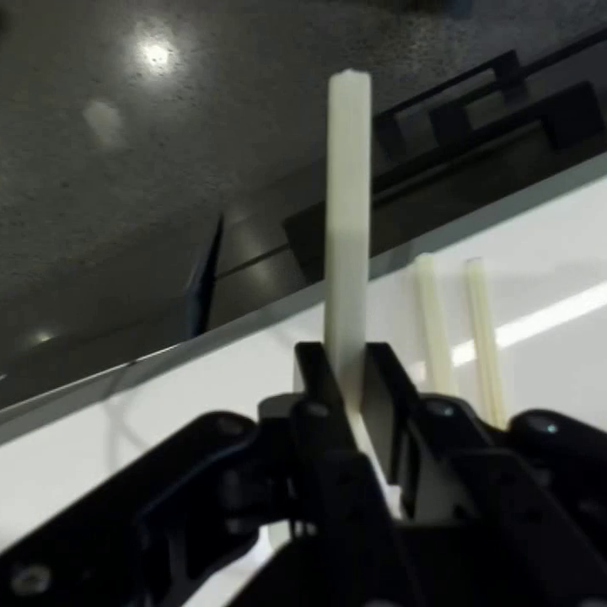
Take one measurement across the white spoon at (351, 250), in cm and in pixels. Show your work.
Physical span ≈ 1.1 cm
Opposite edges: (324, 250), (369, 251)
Apparent span = √((369 - 324)² + (251 - 250)²) = 45 px
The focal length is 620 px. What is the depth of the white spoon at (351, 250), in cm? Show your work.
Distance = focal length × physical span / apparent span = 620 × 1.1 / 45 = 15.2 cm
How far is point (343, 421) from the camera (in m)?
0.124
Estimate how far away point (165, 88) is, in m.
1.091
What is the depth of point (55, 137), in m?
1.114
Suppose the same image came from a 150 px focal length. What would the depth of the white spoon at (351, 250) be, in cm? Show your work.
Distance = focal length × physical span / apparent span = 150 × 1.1 / 45 = 3.7 cm
